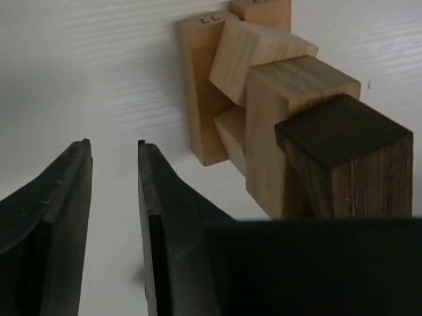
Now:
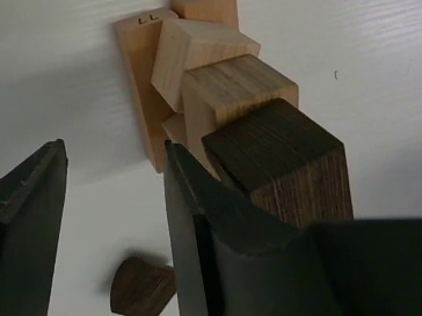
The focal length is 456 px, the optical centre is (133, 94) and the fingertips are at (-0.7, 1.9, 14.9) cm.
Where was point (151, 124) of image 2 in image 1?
[202, 118]
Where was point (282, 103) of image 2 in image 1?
[347, 98]
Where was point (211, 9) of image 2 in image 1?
[268, 14]
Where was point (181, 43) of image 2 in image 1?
[247, 41]
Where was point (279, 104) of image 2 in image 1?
[345, 98]
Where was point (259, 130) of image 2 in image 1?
[330, 119]
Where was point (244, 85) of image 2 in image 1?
[310, 80]
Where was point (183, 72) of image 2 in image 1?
[249, 68]
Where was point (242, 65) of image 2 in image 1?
[304, 64]
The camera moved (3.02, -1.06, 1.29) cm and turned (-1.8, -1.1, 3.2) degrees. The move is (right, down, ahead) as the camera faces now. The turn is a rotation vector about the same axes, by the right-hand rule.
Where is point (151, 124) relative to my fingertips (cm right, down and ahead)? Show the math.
In image 1: (202, 118)
Lens distortion: small
With the camera's turn undone = (202, 118) rotated by (1.8, 1.1, -3.2) degrees = (212, 100)
Parallax in x = 212 - 151 = 61 px
Pixels from centre = 212 - 133 = 79 px
Depth = (focal length * move right - pixels from centre * move ahead) / parallax = (456 * 3.02 - 79 * 1.29) / 61 = (1377.12 - 101.91) / 61 = 1275.21 / 61 = 20.9 cm
Right of the camera = (x - centre x) * depth / focal length = (151 - 133) * 20.9 / 456 = 0.8 cm
Down from the camera = (y - centre y) * depth / focal length = (124 - 94) * 20.9 / 456 = 1.4 cm
From the fingertips = (right, down, depth) - fingertips = (0.8, 1.4, 20.9) - (-0.7, 1.9, 14.9) = (1.5, -0.5, 6.0) cm
Is that point where the fingertips would close? no
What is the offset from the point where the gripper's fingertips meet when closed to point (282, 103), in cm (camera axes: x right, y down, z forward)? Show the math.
In image 1: (347, 98)
Lens distortion: small
With the camera's turn undone = (347, 98) rotated by (1.8, 1.1, -3.2) degrees = (357, 71)
Parallax in x = 357 - 282 = 75 px
Pixels from centre = 357 - 133 = 224 px
Depth = (focal length * move right - pixels from centre * move ahead) / parallax = (456 * 3.02 - 224 * 1.29) / 75 = (1377.12 - 288.96) / 75 = 1088.16 / 75 = 14.5 cm
Right of the camera = (x - centre x) * depth / focal length = (282 - 133) * 14.5 / 456 = 4.7 cm
Down from the camera = (y - centre y) * depth / focal length = (103 - 94) * 14.5 / 456 = 0.3 cm
From the fingertips = (right, down, depth) - fingertips = (4.7, 0.3, 14.5) - (-0.7, 1.9, 14.9) = (5.4, -1.6, -0.4) cm
Is that point where the fingertips would close? no
